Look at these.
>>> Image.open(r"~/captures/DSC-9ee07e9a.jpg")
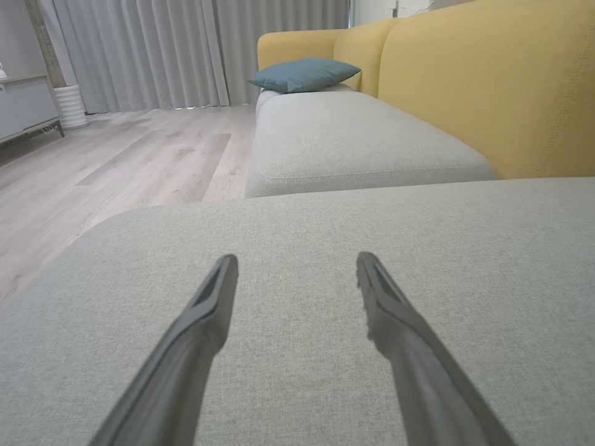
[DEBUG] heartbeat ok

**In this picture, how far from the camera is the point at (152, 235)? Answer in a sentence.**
The distance between the lens and the point at (152, 235) is 38.5 cm.

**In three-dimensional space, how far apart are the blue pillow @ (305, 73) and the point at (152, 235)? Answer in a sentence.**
The blue pillow @ (305, 73) and the point at (152, 235) sit about 149.7 cm from each other.

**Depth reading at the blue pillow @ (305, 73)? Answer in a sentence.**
From where the picture was taken, the blue pillow @ (305, 73) is about 162.5 cm away.

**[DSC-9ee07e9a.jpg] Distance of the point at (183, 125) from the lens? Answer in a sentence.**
The estimated depth of the point at (183, 125) from the camera is 272.1 cm.

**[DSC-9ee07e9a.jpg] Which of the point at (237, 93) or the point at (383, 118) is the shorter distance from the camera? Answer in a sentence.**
The point at (237, 93) and the point at (383, 118) differ in depth, and the closer of them is the point at (383, 118).

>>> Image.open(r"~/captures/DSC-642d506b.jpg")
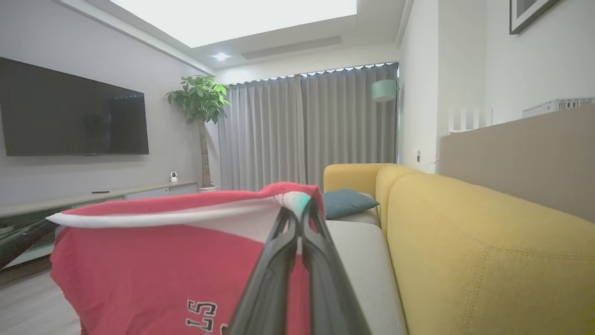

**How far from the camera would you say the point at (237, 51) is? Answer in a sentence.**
The depth of the point at (237, 51) is 338.9 cm.

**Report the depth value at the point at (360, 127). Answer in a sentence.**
In camera coordinates, the point at (360, 127) has a depth of 350.2 cm.

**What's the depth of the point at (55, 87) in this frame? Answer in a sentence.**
The distance from the camera to the point at (55, 87) is 183.3 cm.

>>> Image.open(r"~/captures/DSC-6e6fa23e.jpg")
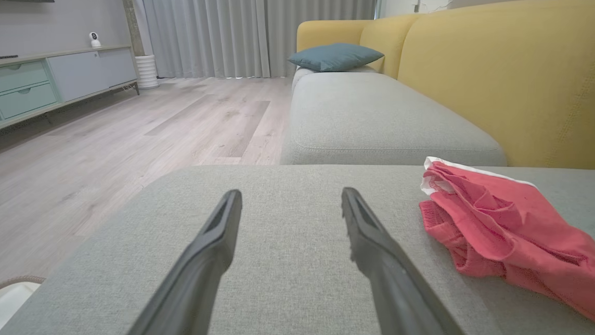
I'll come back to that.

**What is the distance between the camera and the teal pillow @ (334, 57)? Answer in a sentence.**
Seen from the camera, the teal pillow @ (334, 57) lies at a depth of 161.9 cm.

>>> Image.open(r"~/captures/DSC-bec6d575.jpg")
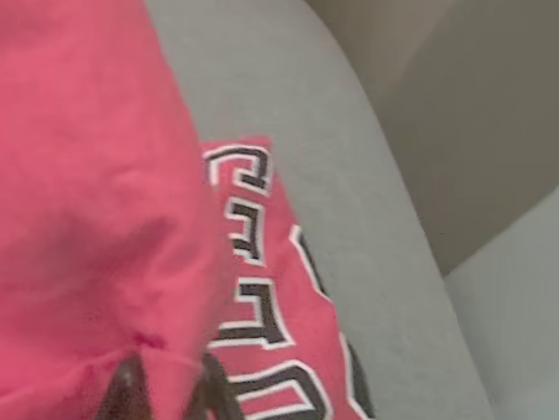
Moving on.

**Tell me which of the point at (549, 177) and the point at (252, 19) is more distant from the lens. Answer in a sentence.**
Between the point at (549, 177) and the point at (252, 19), the object deeper in the scene is the point at (549, 177).

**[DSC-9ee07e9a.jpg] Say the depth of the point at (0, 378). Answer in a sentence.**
Judging by eye, the point at (0, 378) is 21.7 cm from the camera.

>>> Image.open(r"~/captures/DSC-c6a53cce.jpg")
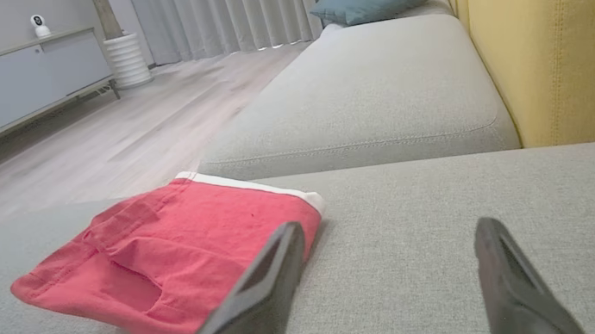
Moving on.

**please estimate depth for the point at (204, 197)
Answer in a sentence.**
The scene depth at the point at (204, 197) is 39.6 cm.

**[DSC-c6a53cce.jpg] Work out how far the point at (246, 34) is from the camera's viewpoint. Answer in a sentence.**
Relative to the camera, the point at (246, 34) sits at a depth of 406.0 cm.

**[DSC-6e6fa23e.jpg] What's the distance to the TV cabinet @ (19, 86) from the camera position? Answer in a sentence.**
Seen from the camera, the TV cabinet @ (19, 86) lies at a depth of 149.2 cm.

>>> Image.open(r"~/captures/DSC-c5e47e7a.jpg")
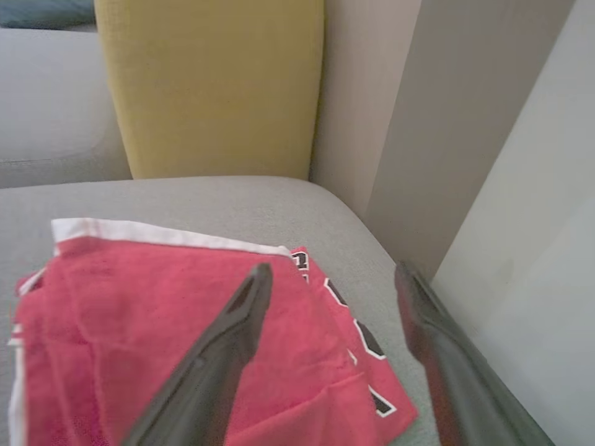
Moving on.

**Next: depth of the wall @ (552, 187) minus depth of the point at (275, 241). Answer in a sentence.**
The depth of the wall @ (552, 187) exceeds that of the point at (275, 241) by 7.3 cm.

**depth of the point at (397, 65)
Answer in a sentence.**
Looking through the camera, the point at (397, 65) is about 35.4 cm away.

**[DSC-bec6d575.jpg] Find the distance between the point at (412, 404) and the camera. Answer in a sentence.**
The point at (412, 404) sits 25.3 cm from the camera.

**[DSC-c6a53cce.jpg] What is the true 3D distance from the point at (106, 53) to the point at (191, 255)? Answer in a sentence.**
Taking depth into account, the point at (106, 53) and the point at (191, 255) are 343.0 cm apart.

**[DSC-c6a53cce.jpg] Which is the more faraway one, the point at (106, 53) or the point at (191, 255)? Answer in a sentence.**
Between the point at (106, 53) and the point at (191, 255), the one lying at greater depth is the point at (106, 53).

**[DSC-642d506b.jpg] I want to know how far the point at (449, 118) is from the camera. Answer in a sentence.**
The depth of the point at (449, 118) is 143.1 cm.

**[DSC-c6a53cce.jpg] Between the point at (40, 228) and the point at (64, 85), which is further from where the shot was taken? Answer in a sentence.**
For the point at (64, 85) versus the point at (40, 228), the deeper object is the point at (64, 85).

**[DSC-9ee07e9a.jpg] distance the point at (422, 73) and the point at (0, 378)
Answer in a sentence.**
Taking depth into account, the point at (422, 73) and the point at (0, 378) are 127.5 cm apart.

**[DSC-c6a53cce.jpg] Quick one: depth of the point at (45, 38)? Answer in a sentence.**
The point at (45, 38) has a depth from the camera of 283.1 cm.

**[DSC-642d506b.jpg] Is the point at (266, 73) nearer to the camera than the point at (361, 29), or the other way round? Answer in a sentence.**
The nearer to the camera, of the point at (361, 29) and the point at (266, 73), is the point at (361, 29).

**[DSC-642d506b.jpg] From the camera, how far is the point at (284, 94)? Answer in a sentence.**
The point at (284, 94) is at a depth of 375.1 cm.

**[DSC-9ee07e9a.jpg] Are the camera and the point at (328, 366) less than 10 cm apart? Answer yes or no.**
No.

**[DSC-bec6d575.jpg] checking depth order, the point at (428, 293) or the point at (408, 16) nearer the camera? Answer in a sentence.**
In the comparison between the point at (428, 293) and the point at (408, 16), the closer to the camera is the point at (428, 293).

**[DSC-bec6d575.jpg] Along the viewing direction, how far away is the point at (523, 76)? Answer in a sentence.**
The distance between the lens and the point at (523, 76) is 46.4 cm.

